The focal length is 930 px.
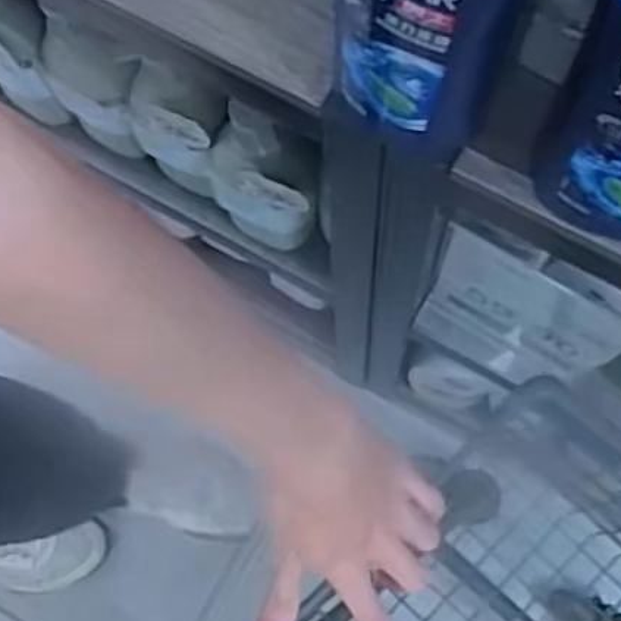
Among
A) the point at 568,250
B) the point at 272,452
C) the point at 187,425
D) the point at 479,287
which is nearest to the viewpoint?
the point at 272,452

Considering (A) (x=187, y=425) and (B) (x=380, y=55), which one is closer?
(B) (x=380, y=55)

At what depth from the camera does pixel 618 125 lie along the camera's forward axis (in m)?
0.370

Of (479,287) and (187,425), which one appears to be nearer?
(479,287)

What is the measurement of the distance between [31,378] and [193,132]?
319 millimetres

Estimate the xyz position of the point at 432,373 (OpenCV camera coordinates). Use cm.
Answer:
(13.1, 6.6, 100.4)

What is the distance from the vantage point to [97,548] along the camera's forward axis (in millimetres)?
1198

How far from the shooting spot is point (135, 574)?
120.2 centimetres

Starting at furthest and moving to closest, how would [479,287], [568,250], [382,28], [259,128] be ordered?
1. [479,287]
2. [259,128]
3. [568,250]
4. [382,28]

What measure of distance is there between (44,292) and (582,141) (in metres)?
0.240

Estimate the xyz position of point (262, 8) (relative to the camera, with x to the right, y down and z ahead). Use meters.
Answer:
(-0.028, -0.171, 0.513)

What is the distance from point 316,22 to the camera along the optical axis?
1.666 ft

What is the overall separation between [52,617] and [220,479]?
0.875 feet

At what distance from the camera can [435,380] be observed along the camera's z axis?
1019 millimetres

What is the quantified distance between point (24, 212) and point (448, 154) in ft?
0.875

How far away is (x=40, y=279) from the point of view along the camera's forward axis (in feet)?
0.956

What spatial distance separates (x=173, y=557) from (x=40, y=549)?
163 millimetres

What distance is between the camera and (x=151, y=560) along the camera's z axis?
1199mm

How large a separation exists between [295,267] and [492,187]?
0.417m

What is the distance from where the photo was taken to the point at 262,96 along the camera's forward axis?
53.6cm

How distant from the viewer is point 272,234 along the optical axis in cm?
83.4

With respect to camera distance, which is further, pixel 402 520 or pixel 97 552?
pixel 97 552

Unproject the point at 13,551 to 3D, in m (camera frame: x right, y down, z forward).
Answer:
(-0.362, 0.291, 1.182)
